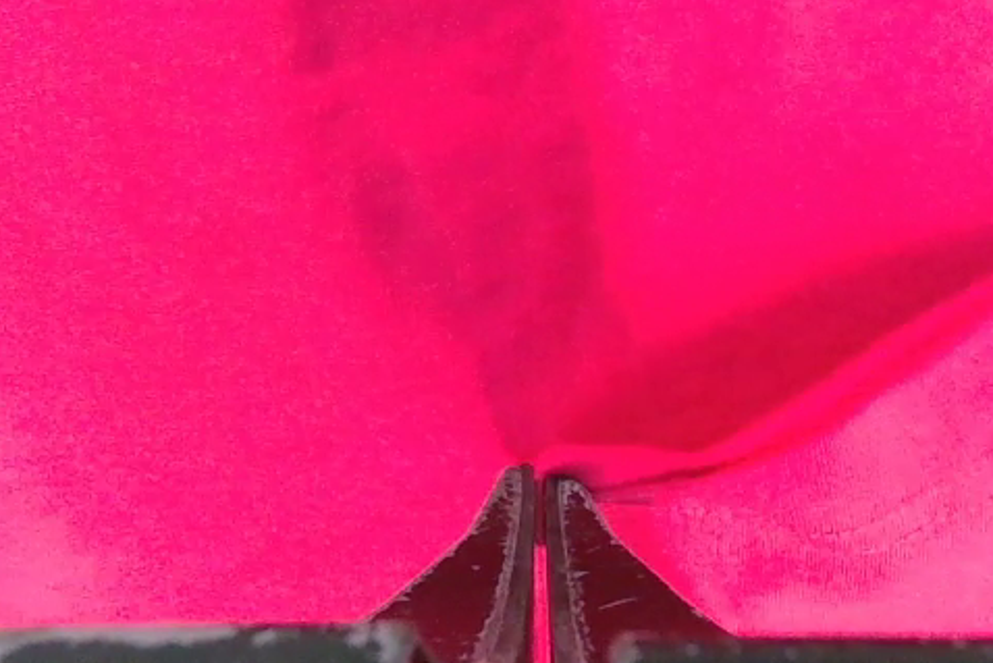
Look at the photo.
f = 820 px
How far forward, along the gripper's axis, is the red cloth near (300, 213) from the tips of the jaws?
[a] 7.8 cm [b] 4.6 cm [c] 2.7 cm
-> [b]
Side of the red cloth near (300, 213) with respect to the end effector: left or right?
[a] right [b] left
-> [b]
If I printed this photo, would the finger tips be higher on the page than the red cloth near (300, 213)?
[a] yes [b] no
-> [b]
